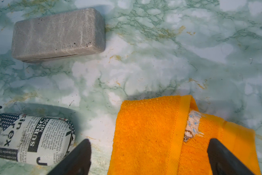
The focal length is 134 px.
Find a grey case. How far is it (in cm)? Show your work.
Location: (58, 35)
Edges: (12, 41), (104, 29)
Span in the image = √((104 - 12)² + (41 - 29)²) = 93 px
Real span ≈ 17.1 cm
Depth = focal length × real span / span in the image = 134 × 17.1 / 93 = 24.6 cm
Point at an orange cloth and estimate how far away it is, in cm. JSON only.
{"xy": [150, 139], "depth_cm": 17.1}
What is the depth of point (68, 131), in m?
0.207
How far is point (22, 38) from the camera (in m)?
0.240
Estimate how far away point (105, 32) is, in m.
0.247
